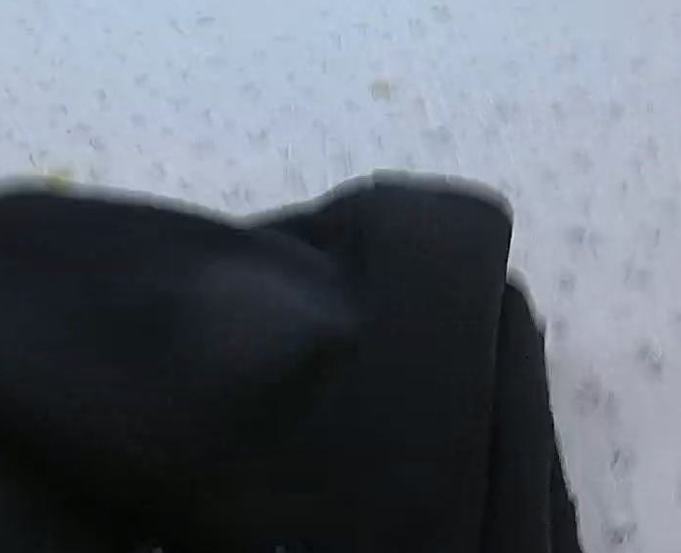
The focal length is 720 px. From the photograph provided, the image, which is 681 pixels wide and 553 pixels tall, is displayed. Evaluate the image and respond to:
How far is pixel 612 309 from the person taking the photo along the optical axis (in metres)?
0.317

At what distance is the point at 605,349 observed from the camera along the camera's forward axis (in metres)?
0.296

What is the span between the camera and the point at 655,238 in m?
0.368

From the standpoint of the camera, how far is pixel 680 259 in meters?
0.354

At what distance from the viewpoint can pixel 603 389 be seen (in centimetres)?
27.5

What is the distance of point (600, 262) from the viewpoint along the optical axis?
1.139 ft

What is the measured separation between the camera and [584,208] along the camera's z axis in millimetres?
389
